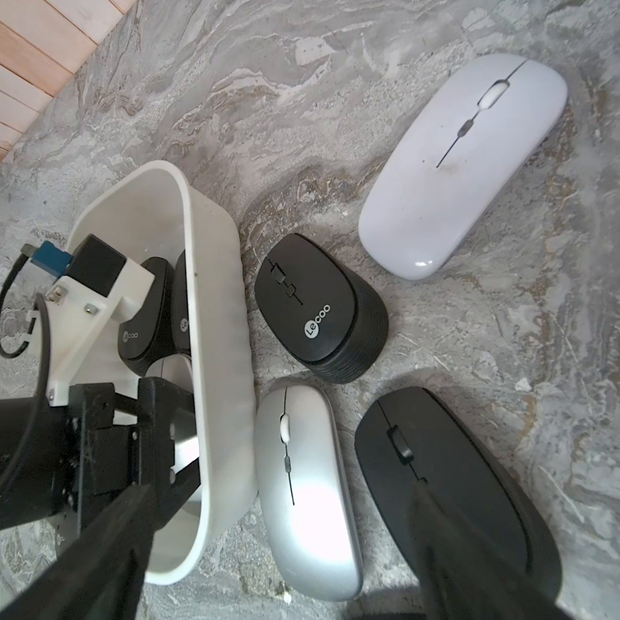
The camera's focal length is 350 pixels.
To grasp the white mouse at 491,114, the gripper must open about 56 mm.
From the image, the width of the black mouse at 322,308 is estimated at 57 mm.
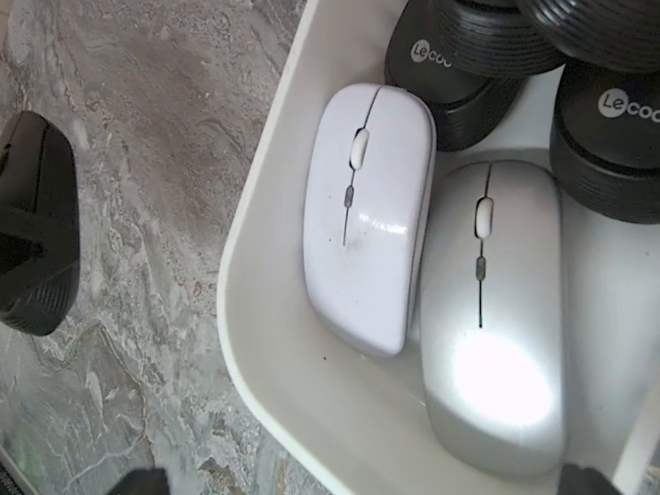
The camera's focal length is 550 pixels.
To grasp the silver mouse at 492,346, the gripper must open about 55 mm.
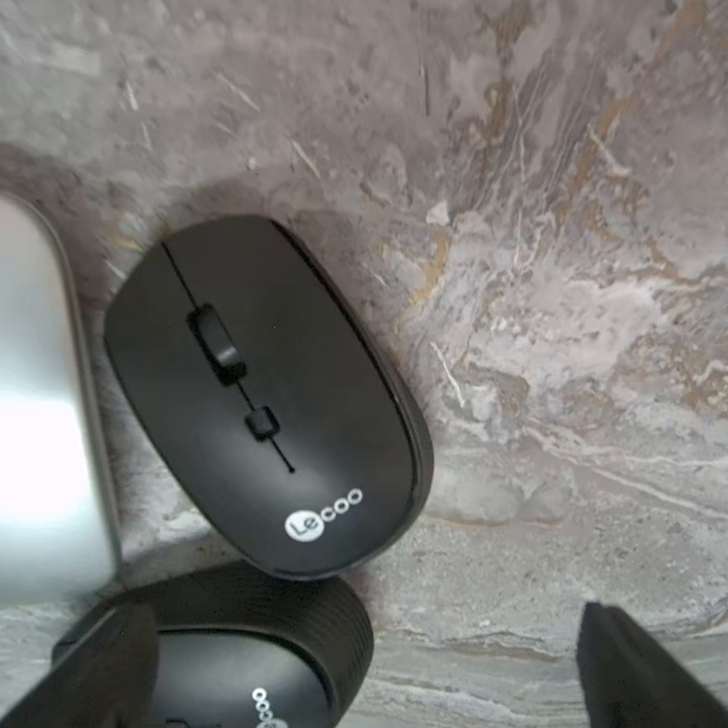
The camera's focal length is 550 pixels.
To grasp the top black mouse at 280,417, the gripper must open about 56 mm.
